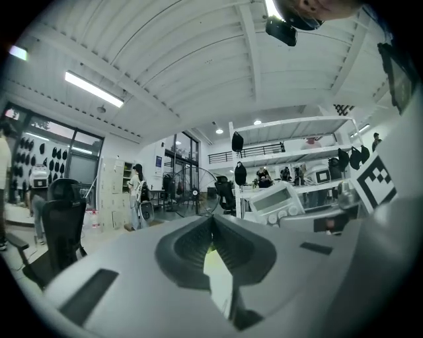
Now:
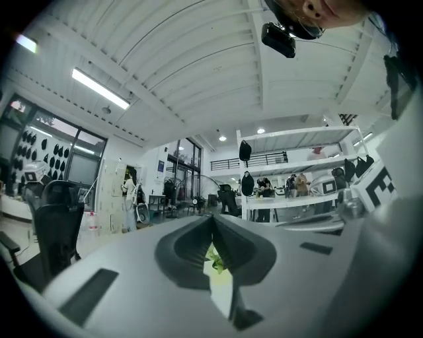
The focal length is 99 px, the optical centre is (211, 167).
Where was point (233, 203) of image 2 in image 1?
[230, 194]
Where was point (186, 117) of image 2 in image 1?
[180, 111]
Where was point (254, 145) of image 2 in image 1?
[247, 136]
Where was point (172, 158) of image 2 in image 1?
[169, 153]
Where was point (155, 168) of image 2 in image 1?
[153, 164]
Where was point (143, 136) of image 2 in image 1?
[139, 132]
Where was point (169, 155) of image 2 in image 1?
[166, 150]
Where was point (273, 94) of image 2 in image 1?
[266, 85]
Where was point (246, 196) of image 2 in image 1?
[239, 185]
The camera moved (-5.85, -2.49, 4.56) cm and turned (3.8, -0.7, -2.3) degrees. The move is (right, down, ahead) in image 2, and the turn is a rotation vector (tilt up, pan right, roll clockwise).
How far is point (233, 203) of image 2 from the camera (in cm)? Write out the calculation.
Same point in image 1: (230, 194)
Lens distortion: small
With the camera's turn undone = (230, 194) rotated by (-3.8, 0.7, 2.3) degrees = (230, 202)
Parallax in x = 230 − 233 = -3 px, too small to triangulate
Estimated depth ≈ 212.3 cm
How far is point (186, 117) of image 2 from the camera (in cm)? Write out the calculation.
Same point in image 1: (180, 111)
Lens distortion: too large to triangulate
Estimated depth ≈ 218.5 cm
